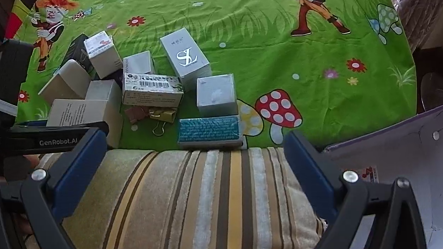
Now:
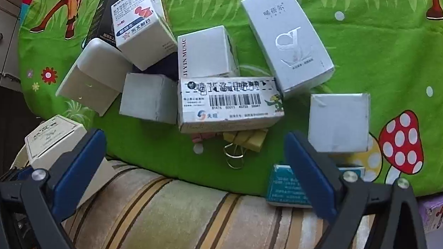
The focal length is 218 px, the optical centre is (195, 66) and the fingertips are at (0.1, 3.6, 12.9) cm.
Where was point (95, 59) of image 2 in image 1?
[71, 71]
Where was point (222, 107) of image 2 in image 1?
[146, 86]
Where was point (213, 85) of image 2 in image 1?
[142, 76]
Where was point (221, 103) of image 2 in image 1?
[146, 84]
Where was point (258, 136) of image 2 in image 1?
[170, 110]
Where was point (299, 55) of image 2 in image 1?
[189, 60]
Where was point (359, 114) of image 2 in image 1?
[226, 84]
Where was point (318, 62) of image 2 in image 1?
[200, 62]
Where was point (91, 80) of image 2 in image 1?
[65, 88]
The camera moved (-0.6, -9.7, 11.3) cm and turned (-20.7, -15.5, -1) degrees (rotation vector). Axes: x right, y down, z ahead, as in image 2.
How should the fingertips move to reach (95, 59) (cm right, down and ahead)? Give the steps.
Match in image 1: (71, 71)
Lens distortion: significant, but it mostly cancels in the depth
Without the rotation = (71, 71) rotated by (20.7, 15.5, 1) degrees = (137, -9)
Parallax in y = -9 - 59 = -68 px
Pixels from centre = -9 - 66 = -75 px
Depth = (focal length * move down - pixels from centre * move ahead) / parallax = (218 * (-9.7) - (-75) * 11.3) / (-68) = (-2114.6 - (-847.5)) / (-68) = -1267.1 / (-68) = 18.6 cm
Right of the camera: about -9.4 cm
Down from the camera: about -0.6 cm
Offset = (right, down, depth) - fingertips = (-9.4, -0.6, 18.6) - (0.1, 3.6, 12.9) = (-9.5, -4.2, 5.7) cm
Between the fingers? no
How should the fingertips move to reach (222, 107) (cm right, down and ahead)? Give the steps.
Match in image 1: (146, 86)
Lens distortion: small
Without the rotation = (146, 86) rotated by (20.7, 15.5, 1) degrees = (206, 5)
Parallax in y = 5 - 107 = -102 px
Pixels from centre = 5 - 66 = -61 px
Depth = (focal length * move down - pixels from centre * move ahead) / parallax = (218 * (-9.7) - (-61) * 11.3) / (-102) = (-2114.6 - (-689.3)) / (-102) = -1425.3 / (-102) = 14.0 cm
Right of the camera = (x - centre x) * depth / focal length = (222 - 195) * 14.0 / 218 = 1.7 cm
Down from the camera = (y - centre y) * depth / focal length = (107 - 66) * 14.0 / 218 = 2.6 cm
Offset = (right, down, depth) - fingertips = (1.7, 2.6, 14.0) - (0.1, 3.6, 12.9) = (1.6, -1.0, 1.1) cm
Between the fingers? maybe
